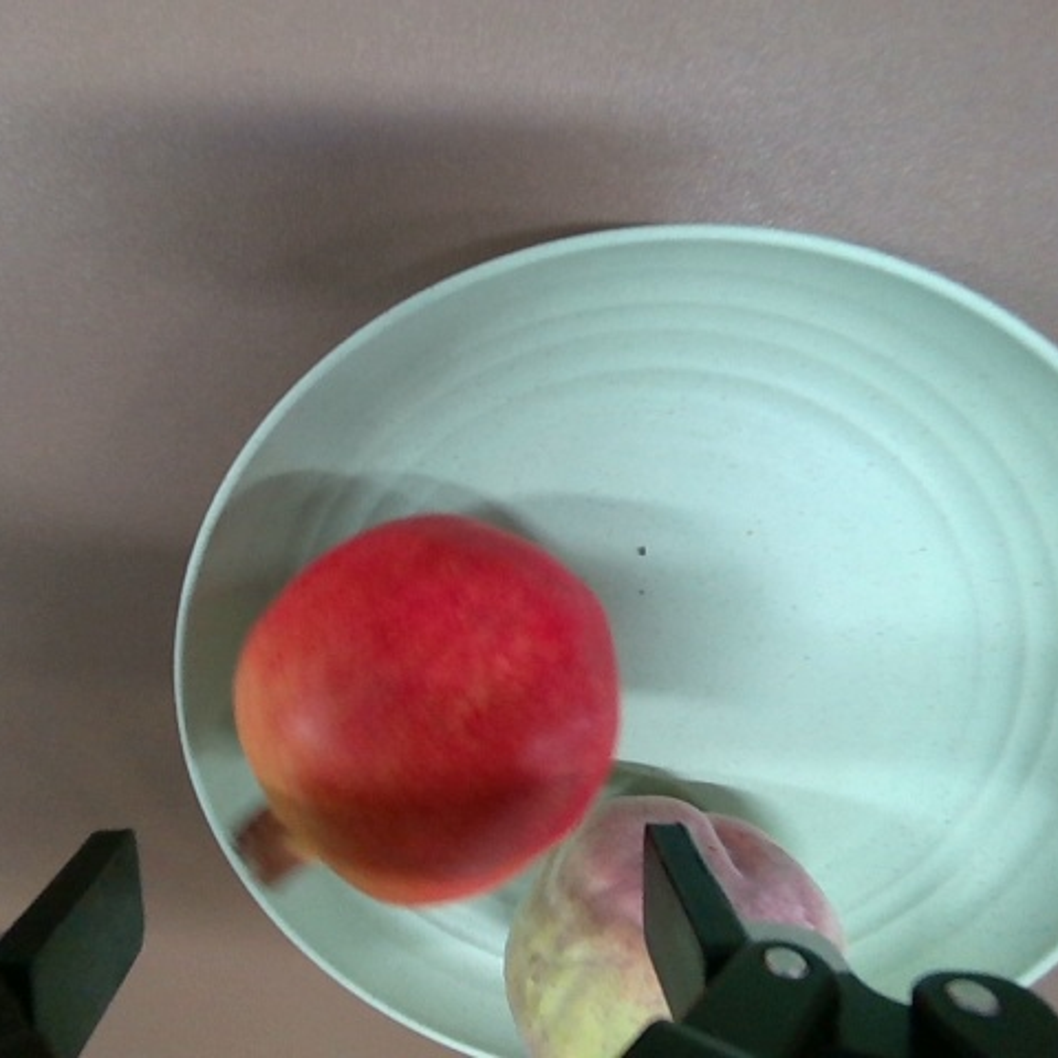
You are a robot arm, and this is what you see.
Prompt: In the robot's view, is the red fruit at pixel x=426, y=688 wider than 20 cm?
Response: no

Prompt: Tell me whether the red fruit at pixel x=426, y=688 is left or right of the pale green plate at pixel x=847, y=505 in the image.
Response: left

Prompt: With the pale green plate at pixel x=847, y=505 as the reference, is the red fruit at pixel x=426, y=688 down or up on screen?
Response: down

